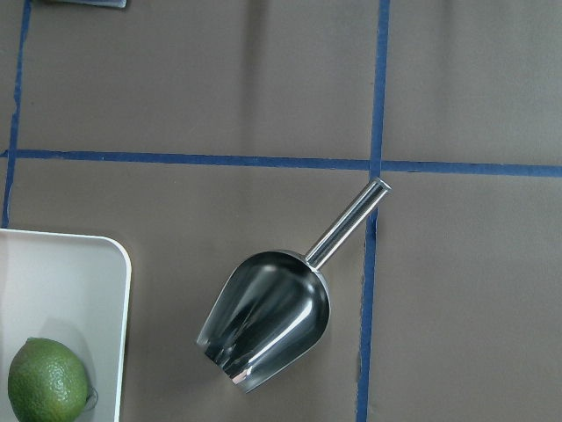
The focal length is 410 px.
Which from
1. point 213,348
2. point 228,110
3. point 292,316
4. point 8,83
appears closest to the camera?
point 292,316

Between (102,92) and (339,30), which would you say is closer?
(339,30)

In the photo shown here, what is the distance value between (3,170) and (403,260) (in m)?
0.451

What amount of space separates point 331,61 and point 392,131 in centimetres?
9.4

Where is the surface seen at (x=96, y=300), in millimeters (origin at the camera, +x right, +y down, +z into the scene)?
(-198, 96, 432)

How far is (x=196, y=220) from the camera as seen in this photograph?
16.62 inches

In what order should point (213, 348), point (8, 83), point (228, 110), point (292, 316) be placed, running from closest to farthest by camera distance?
point (292, 316) → point (213, 348) → point (228, 110) → point (8, 83)

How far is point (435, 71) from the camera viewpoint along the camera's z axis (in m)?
0.390

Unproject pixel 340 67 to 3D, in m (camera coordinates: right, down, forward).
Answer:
(0.058, -0.142, 0.405)

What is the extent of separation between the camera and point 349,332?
391 mm

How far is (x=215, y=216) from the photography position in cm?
41.9

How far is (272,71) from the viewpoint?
0.416m

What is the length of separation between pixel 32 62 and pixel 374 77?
38.5cm

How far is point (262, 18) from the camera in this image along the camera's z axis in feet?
1.382

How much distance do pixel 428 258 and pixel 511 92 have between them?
0.173m

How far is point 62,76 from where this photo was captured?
45.7cm

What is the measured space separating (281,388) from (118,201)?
25.7 centimetres

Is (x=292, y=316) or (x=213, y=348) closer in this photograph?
(x=292, y=316)

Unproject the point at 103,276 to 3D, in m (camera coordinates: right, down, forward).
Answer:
(-0.190, 0.071, 0.432)

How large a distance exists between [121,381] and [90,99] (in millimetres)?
305

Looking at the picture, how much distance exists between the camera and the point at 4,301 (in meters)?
0.451

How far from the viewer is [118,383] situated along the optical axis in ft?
1.375

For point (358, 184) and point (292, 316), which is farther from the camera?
point (358, 184)
